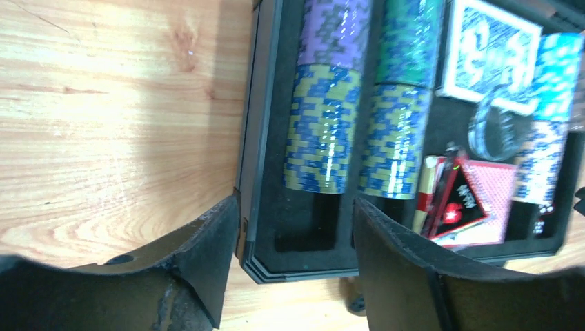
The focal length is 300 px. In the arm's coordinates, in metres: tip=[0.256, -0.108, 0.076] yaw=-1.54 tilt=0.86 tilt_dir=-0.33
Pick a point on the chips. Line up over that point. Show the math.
Chips: at (324, 124)
Going straight down, the gripper lands at: (280, 195)
Error right in the picture ≈ 0.018 m
Error up in the picture ≈ 0.039 m
Picture right, in the arm's axes = (cos(yaw), sin(yaw)) = (cos(-1.54), sin(-1.54)) = (0.031, -1.000)
Picture up, in the arm's axes = (-sin(yaw), cos(yaw)) = (1.000, 0.031)
Move = error right × picture right + error up × picture up = 0.018 × (0.031, -1.000) + 0.039 × (1.000, 0.031) = (0.040, -0.017) m
Target = tip + move = (0.256, -0.108) + (0.040, -0.017) = (0.296, -0.125) m
Length of the move = √(0.040² + (-0.017)²) = 0.043 m
Lined up before moving (within 0.02 m)? 0.043 ≥ 0.02, so no
